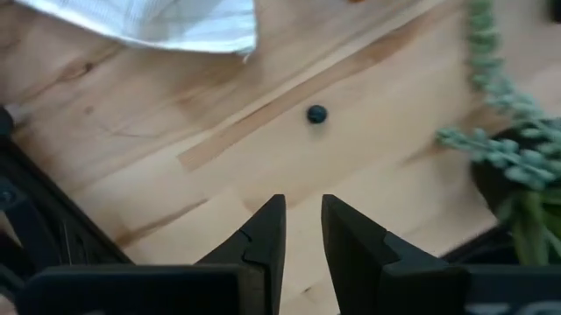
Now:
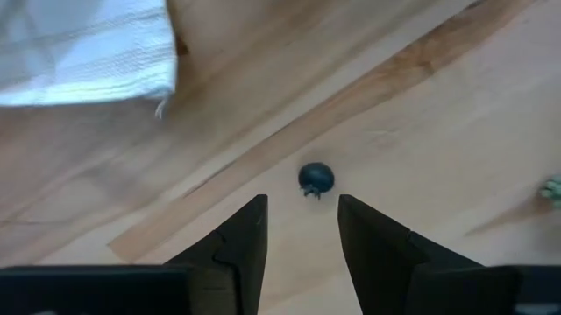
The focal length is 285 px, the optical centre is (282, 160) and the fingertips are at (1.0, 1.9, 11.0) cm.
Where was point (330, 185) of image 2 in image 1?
[325, 117]
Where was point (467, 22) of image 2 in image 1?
[395, 37]
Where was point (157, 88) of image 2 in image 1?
[246, 48]
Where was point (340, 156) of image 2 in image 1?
[331, 103]
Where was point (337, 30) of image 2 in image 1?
[332, 33]
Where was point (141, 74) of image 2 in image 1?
[238, 40]
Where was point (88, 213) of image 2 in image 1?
[172, 131]
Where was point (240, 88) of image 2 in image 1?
[281, 58]
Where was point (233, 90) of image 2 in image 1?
[277, 59]
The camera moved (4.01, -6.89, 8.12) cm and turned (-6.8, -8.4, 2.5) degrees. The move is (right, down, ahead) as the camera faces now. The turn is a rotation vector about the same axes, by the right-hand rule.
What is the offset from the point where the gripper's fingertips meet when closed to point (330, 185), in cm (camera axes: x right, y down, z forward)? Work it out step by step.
In image 1: (325, 117)
Lens distortion: small
Corrected for the turn = (325, 117) rotated by (6.8, 8.4, -2.5) degrees = (368, 77)
Parallax in y = 77 - 185 = -108 px
Pixels from centre = 77 - 160 = -83 px
Depth = (focal length · move down - pixels from centre · move ahead) / parallax = (285 · (-6.89) - (-83) · 8.12) / (-108) = (-1963.65 - (-673.96)) / (-108) = -1289.69 / (-108) = 11.9 cm
Right of the camera = (x - centre x) · depth / focal length = (330 - 282) · 11.9 / 285 = 2.0 cm
Down from the camera = (y - centre y) · depth / focal length = (185 - 160) · 11.9 / 285 = 1.0 cm
From the fingertips = (right, down, depth) - fingertips = (2.0, 1.0, 11.9) - (1.0, 1.9, 11.0) = (1.0, -0.9, 0.9) cm
Between the fingers? maybe
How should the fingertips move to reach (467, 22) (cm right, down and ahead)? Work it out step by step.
In image 1: (395, 37)
Lens distortion: small
Corrected for the turn = (395, 37) rotated by (6.8, 8.4, -2.5) degrees = (449, -24)
Parallax in y = -24 - 22 = -46 px
Pixels from centre = -24 - 160 = -184 px
Depth = (focal length · move down - pixels from centre · move ahead) / parallax = (285 · (-6.89) - (-184) · 8.12) / (-46) = (-1963.65 - (-1494.08)) / (-46) = -469.57 / (-46) = 10.2 cm
Right of the camera = (x - centre x) · depth / focal length = (467 - 282) · 10.2 / 285 = 6.6 cm
Down from the camera = (y - centre y) · depth / focal length = (22 - 160) · 10.2 / 285 = -4.9 cm
From the fingertips = (right, down, depth) - fingertips = (6.6, -4.9, 10.2) - (1.0, 1.9, 11.0) = (5.6, -6.8, -0.8) cm
Between the fingers? no
